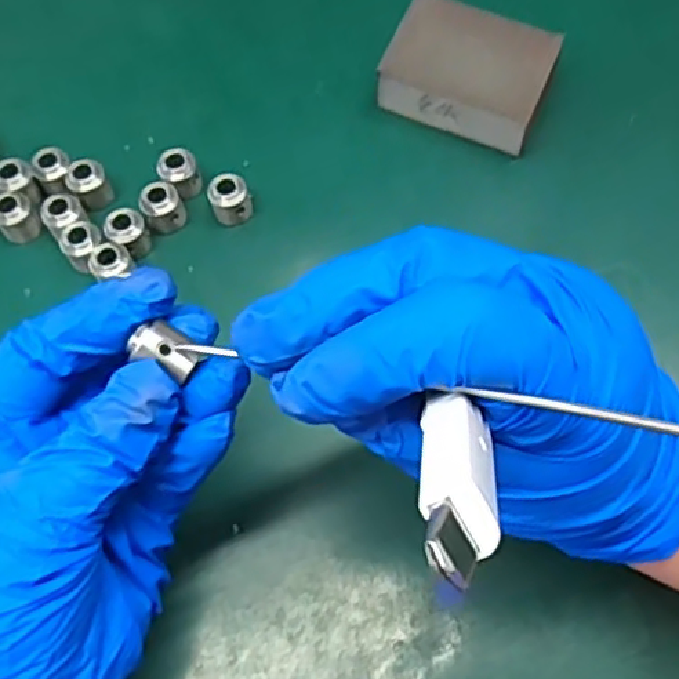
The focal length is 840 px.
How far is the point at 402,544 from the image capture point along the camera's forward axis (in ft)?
0.988

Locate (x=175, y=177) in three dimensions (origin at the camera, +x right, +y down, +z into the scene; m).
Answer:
(-0.068, -0.068, 0.357)

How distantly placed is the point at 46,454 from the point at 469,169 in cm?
22.2

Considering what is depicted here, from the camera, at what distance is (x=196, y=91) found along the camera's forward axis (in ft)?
1.302

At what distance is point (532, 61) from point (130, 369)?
0.227 meters

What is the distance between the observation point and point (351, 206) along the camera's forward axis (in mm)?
363

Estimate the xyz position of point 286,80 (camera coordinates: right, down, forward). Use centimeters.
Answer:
(-2.5, -12.1, 39.6)

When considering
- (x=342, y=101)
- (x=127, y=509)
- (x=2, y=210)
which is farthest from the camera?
(x=342, y=101)

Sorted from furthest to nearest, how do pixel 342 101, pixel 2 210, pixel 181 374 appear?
pixel 342 101
pixel 2 210
pixel 181 374

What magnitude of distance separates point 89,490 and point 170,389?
3.3cm

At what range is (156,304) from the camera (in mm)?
232

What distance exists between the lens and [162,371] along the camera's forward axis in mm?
226

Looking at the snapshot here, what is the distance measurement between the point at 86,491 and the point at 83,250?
147mm

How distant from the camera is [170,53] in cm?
40.6

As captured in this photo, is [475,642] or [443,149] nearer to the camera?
[475,642]

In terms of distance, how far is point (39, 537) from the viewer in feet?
0.721

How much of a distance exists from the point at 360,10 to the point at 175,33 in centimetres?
9.0

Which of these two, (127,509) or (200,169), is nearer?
(127,509)

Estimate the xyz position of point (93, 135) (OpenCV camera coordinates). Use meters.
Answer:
(-0.109, -0.091, 0.383)

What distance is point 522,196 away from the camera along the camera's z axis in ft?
1.196

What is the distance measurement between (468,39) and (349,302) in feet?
0.731

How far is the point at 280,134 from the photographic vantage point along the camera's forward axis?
15.00 inches
